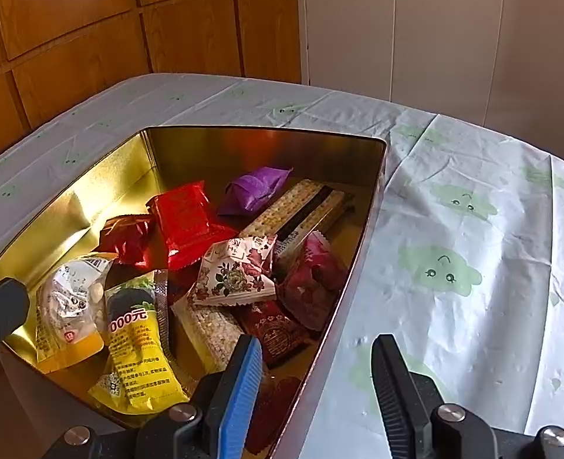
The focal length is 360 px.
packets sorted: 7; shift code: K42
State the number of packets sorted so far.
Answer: 7 packets
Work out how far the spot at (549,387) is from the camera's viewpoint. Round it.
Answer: About 16cm.
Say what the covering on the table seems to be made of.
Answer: It seems to be a thin, wrinkled plastic sheet.
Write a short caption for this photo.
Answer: Assorted wrapped snacks in an open container
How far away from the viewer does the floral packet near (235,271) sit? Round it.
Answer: 20cm from the camera.
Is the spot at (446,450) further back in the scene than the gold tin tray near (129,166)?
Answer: no
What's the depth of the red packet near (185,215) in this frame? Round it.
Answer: About 29cm.
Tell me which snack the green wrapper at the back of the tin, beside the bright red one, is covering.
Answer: That wrapper is purple, not green; its contents are hidden.
